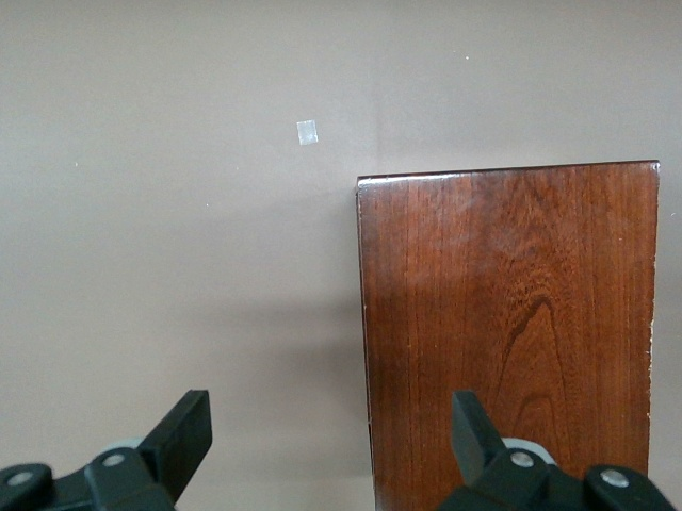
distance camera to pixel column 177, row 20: 52.9 centimetres
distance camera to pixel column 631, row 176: 34.7 centimetres
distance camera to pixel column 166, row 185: 55.6 centimetres
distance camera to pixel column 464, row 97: 54.0 centimetres
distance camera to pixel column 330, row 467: 60.6 centimetres
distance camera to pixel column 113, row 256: 56.8 centimetres
